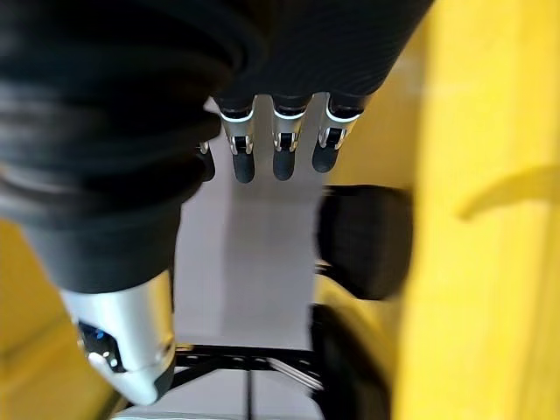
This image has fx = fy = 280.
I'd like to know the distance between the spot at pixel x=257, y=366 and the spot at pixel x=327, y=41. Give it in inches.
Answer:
26.1 inches
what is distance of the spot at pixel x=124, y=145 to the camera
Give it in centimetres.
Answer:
4.8 centimetres
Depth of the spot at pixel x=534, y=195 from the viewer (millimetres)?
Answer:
195 millimetres
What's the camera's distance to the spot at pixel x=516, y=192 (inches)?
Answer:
8.1 inches
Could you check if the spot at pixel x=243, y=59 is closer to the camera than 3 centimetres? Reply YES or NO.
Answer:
NO
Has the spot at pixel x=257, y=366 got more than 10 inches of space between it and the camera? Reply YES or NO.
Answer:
YES
